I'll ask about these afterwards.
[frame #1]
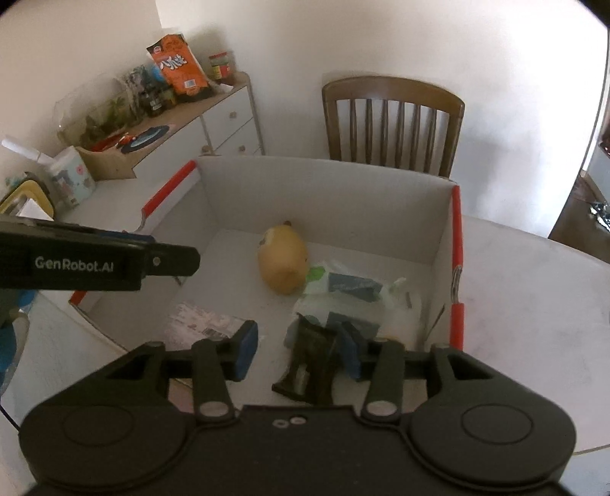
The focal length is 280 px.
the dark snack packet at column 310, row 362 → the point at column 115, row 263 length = 15.8 cm.
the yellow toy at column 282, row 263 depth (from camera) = 26.3 cm.
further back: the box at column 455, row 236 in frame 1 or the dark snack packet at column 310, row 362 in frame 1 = The dark snack packet.
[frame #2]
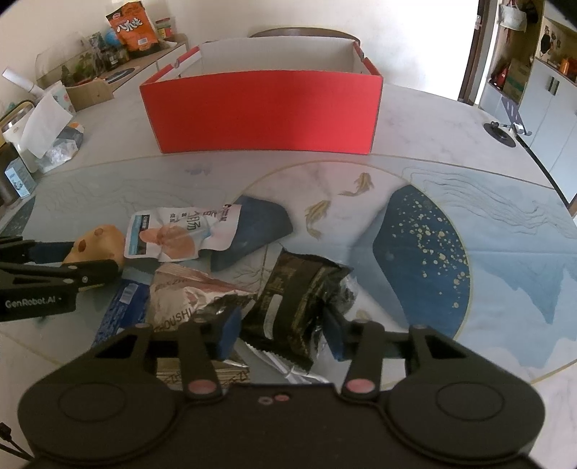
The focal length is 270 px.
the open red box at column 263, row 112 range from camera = 27.5 cm.
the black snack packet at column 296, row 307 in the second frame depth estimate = 13.3 cm.
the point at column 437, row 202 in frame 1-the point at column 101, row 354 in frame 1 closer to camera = The point at column 437, row 202 in frame 1.
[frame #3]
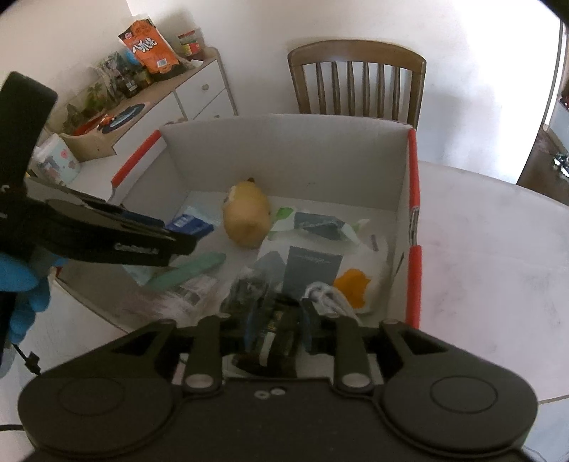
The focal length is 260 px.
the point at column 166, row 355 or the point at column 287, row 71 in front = The point at column 166, row 355.
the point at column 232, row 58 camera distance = 82.5 cm.
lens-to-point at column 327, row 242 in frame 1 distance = 31.9 cm.
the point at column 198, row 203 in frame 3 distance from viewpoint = 33.6 cm.
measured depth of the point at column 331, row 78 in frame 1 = 80.2 cm.
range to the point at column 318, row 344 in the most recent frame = 9.2 cm.
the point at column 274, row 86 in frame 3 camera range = 89.9 cm.
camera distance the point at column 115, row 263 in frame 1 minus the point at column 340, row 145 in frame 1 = -82.8 cm.
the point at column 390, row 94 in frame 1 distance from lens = 74.9 cm.
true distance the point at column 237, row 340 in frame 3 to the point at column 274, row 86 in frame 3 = 103.2 cm.
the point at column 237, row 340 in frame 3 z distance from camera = 8.9 cm.
